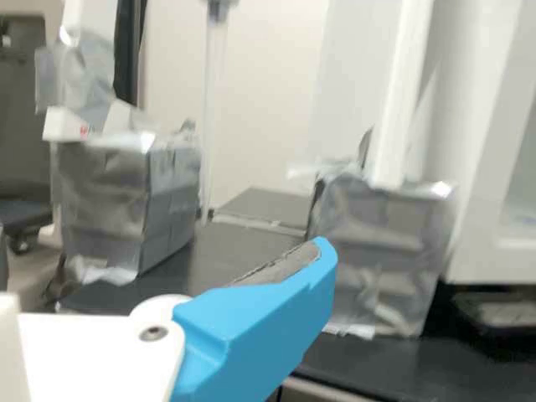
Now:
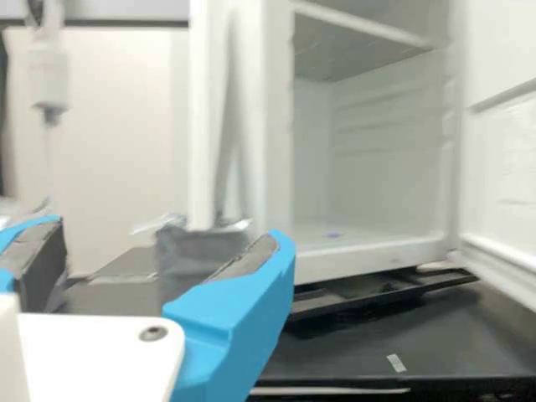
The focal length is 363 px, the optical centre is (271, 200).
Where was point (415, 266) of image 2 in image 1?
out of view
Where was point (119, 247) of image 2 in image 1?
[231, 184]
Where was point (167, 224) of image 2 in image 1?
[345, 172]
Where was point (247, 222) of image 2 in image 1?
[450, 187]
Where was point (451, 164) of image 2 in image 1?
out of view
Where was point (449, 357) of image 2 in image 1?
out of view
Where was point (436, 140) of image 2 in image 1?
out of view
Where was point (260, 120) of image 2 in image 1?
[502, 37]
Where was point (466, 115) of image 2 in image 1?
out of view
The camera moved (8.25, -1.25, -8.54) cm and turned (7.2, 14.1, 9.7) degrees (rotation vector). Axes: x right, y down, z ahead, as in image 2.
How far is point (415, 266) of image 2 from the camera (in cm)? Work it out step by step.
Same point in image 1: out of view, so can't triangulate
Depth by eye: about 51.6 cm
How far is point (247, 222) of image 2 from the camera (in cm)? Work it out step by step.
Same point in image 1: (450, 187)
Lens distortion: small
With the camera's turn undone = (450, 187) rotated by (-7.2, -14.1, -9.7) degrees = (349, 212)
Disparity in x = 349 - 247 = 102 px
Pixels from centre = 349 - 271 = 78 px
Depth = (focal length * move right - pixels from centre * move ahead) / disparity = (363 * 8.25 - 78 * (-8.54)) / 102 = (2994.75 - (-666.12)) / 102 = 3660.87 / 102 = 35.9 cm
